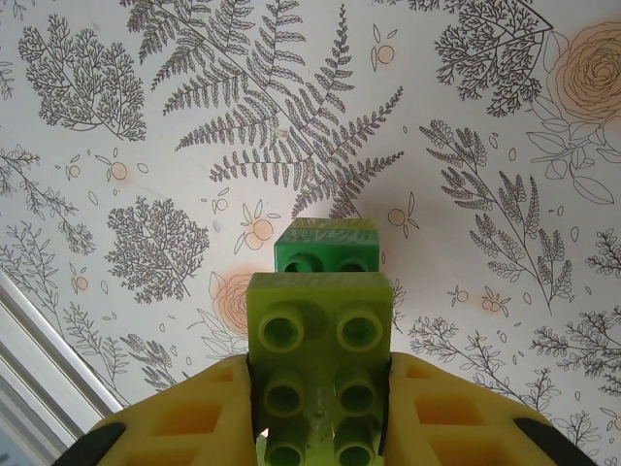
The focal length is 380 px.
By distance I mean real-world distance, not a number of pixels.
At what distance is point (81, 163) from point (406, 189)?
0.168 meters

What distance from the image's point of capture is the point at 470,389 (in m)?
0.073

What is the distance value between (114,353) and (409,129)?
21.0 centimetres

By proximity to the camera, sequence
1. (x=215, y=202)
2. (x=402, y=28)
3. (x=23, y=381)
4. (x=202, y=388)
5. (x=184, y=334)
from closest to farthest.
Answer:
(x=202, y=388), (x=402, y=28), (x=215, y=202), (x=184, y=334), (x=23, y=381)

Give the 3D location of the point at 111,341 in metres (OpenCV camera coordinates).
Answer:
(-0.121, 0.065, 0.224)

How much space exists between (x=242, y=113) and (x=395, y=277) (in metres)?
0.110

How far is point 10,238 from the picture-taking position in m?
0.216

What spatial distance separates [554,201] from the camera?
0.562 feet

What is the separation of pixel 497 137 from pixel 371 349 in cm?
13.1

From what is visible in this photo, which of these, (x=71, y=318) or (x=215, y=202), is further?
(x=71, y=318)

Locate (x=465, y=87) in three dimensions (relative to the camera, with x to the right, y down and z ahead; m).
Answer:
(0.067, -0.063, 0.165)

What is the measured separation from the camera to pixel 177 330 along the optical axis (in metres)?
0.216

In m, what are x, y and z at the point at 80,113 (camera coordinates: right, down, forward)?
(-0.119, -0.061, 0.191)

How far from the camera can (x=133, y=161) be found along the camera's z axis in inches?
7.64

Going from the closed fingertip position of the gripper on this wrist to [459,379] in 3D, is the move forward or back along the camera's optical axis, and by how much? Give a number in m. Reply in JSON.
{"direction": "back", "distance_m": 0.017}

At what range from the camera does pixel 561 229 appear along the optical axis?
0.571 feet

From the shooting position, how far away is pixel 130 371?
0.228 meters

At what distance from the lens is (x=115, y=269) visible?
0.694 ft

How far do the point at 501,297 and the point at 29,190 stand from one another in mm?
256

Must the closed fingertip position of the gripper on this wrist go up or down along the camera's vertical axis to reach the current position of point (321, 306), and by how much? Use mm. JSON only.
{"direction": "up", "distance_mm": 20}

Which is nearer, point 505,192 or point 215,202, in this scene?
point 505,192

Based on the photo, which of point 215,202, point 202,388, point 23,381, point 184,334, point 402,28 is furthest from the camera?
point 23,381

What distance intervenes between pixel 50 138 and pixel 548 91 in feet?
0.794

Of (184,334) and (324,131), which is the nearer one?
(324,131)

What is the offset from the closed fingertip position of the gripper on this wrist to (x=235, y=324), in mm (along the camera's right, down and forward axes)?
(-44, 15, 117)

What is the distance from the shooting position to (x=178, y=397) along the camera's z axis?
0.072m

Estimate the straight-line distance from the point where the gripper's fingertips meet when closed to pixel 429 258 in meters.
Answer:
0.111
